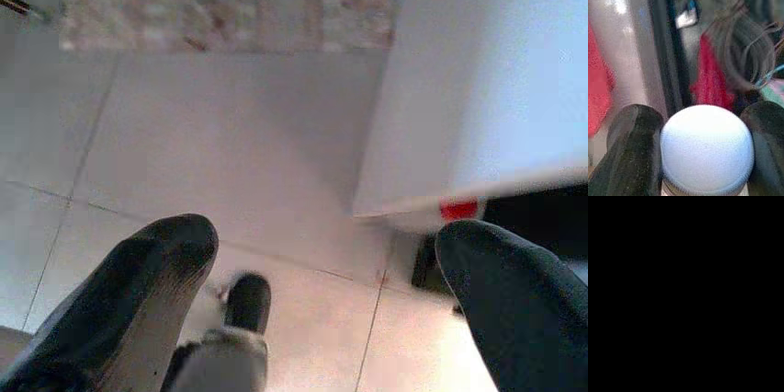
sensor-to-white cap seen at column 707, row 140 distance (centimetres): 8.5
the surface at column 759, row 25 depth (centimetres): 63.5
distance from camera to the surface at column 669, row 141 (centimetres): 8.7
spatial distance the surface at column 729, row 177 to the surface at column 613, row 23 (centimetres): 71.3
